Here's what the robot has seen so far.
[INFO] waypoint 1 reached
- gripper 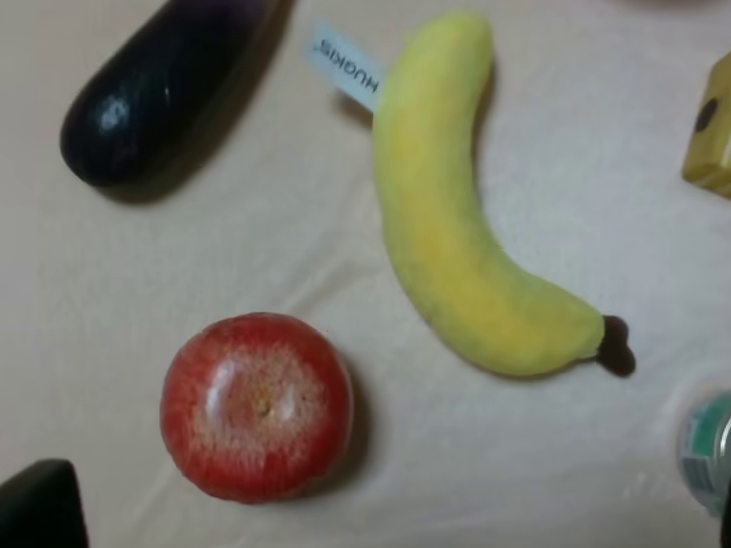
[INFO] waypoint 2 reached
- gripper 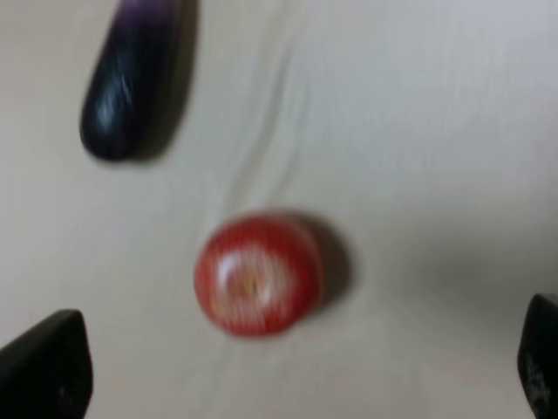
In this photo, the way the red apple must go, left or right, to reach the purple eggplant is left.
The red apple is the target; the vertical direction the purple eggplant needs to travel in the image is down.
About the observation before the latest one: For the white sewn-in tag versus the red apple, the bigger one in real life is the red apple.
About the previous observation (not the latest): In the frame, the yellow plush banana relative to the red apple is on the right.
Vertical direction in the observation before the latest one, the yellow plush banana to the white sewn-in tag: up.
